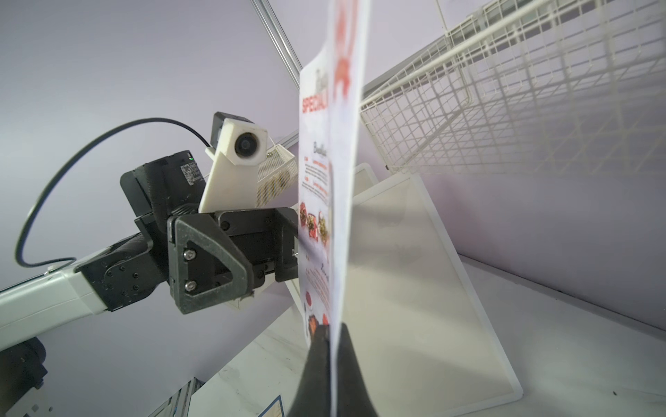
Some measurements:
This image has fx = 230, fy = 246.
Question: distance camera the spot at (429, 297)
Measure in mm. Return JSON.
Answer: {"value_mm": 303}

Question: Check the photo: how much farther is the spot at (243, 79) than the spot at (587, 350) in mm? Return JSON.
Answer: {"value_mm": 346}

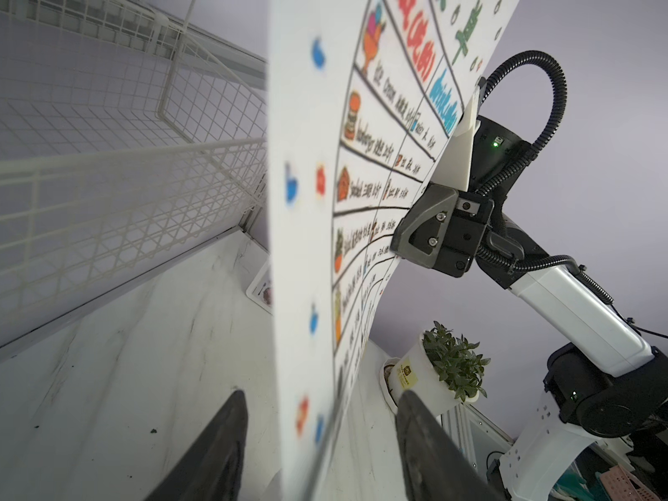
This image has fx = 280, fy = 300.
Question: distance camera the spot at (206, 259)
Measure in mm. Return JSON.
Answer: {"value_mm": 627}

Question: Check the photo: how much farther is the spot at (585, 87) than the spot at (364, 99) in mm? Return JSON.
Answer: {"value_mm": 479}

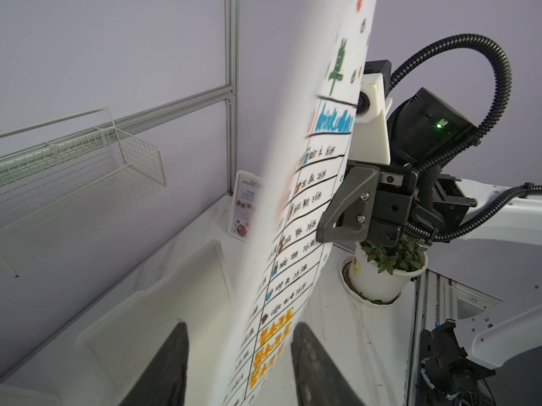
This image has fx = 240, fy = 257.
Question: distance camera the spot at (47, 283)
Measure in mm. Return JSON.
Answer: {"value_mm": 474}

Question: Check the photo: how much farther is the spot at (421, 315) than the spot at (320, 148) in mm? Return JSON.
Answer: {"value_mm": 559}

